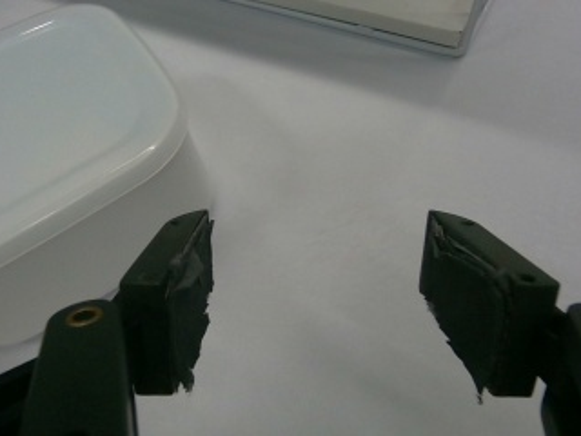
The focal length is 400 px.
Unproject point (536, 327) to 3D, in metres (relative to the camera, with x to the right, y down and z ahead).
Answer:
(0.044, 0.020, 0.070)

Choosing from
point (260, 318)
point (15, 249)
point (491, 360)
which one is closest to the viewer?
point (491, 360)

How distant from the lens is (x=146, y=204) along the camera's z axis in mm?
154

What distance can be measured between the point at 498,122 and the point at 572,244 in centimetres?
6.8

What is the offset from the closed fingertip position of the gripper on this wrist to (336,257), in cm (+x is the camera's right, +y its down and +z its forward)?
(1.3, 0.8, 5.6)

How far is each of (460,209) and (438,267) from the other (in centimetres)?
9.2

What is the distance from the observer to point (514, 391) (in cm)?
7.3

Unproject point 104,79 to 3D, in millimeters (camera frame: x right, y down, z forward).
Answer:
(-70, -52, 146)

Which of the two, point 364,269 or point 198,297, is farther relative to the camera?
point 364,269

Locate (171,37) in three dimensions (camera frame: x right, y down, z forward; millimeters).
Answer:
(-79, -120, 259)

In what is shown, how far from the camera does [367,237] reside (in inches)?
6.77

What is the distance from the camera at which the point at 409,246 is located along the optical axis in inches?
6.59

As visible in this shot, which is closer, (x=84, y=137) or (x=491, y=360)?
(x=491, y=360)

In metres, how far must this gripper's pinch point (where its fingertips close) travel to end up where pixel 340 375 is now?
0.060

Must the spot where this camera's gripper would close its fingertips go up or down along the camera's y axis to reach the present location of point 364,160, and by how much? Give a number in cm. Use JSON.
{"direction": "up", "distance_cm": 3.6}

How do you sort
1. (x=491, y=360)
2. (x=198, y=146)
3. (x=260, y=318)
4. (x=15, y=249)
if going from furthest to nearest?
(x=198, y=146)
(x=260, y=318)
(x=15, y=249)
(x=491, y=360)

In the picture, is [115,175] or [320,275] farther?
[320,275]

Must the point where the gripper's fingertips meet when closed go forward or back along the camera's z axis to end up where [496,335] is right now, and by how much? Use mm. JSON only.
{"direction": "back", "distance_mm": 41}

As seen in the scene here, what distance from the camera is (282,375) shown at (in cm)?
14.7

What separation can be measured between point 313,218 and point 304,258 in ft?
0.066

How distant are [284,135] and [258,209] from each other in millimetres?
46

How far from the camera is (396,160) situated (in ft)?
0.623

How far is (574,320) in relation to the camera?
65 millimetres

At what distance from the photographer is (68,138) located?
133 mm

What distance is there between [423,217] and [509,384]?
10.7 centimetres

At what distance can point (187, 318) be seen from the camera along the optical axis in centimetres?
7.7

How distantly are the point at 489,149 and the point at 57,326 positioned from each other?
18.9 cm
